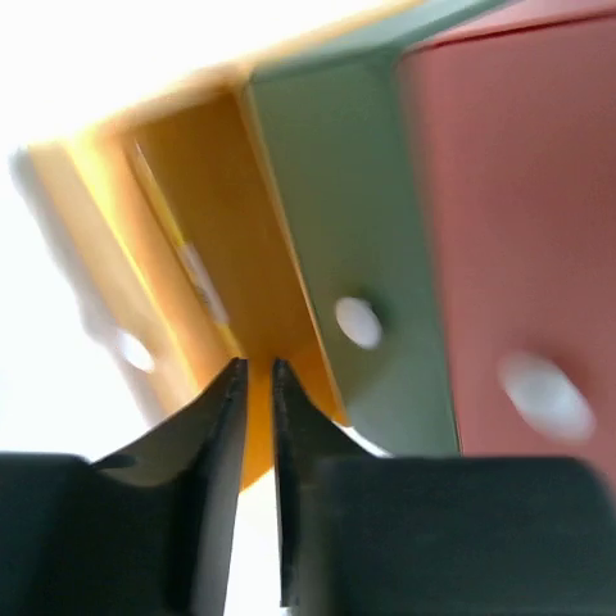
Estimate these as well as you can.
what's the side-to-side gap from the fingers to the small white knob at 358,321
Report lengths in cm. -> 3.6 to the right
Is the separation between the drawer at 555,134 and the tool tip below 15 centimetres? -> yes
In the direction the gripper is pointing, how far off is the small white knob at 358,321, in cm? -> 4.0
